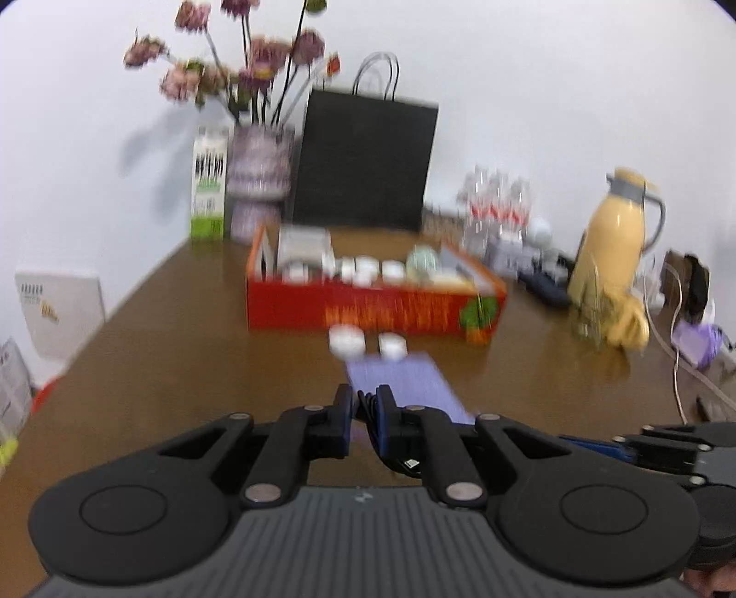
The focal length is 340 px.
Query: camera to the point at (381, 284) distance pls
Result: 373 mm
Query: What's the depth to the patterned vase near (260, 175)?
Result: 581 mm
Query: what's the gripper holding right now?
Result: nothing that i can see
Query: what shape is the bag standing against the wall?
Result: rectangular
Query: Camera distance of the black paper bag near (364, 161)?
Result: 604 mm
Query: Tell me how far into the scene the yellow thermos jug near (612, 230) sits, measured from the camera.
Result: 533 mm
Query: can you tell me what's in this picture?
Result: a black gripper reaches over a brown table with an open red box of items, a vase of dried-looking flowers, a black bag, a yellow jug and some bottles against a white wall.
